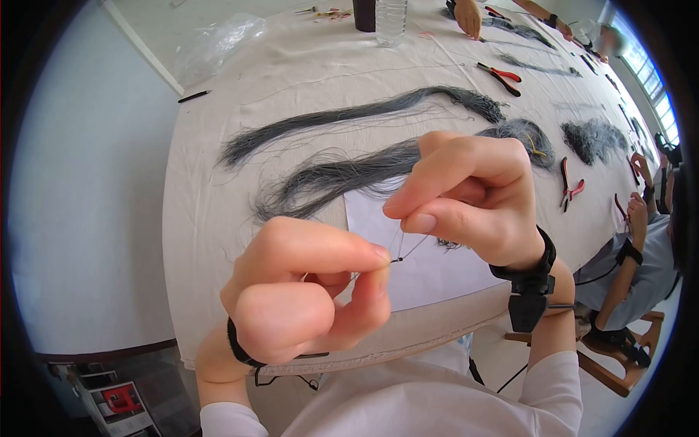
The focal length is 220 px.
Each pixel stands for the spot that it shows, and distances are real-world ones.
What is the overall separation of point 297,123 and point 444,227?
33.1 cm

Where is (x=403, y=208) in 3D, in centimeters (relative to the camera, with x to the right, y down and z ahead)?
(2.3, -0.4, 9.0)

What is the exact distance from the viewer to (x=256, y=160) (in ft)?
1.105

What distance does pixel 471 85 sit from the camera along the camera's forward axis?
34.7 centimetres

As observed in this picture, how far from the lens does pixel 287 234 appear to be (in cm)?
6.8

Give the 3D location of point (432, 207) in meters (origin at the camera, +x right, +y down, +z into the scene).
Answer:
(0.035, -0.005, 0.088)

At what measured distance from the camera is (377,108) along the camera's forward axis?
0.336 metres

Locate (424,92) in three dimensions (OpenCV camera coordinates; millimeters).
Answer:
(136, -229, 339)

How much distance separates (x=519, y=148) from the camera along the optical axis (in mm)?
86

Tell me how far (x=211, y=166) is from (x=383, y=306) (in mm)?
387

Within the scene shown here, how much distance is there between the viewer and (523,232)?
9.6 cm

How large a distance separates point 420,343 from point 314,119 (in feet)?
1.240

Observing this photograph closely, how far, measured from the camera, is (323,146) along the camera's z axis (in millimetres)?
335

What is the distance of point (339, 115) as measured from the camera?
0.344 metres

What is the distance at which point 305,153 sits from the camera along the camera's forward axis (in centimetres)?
33.3
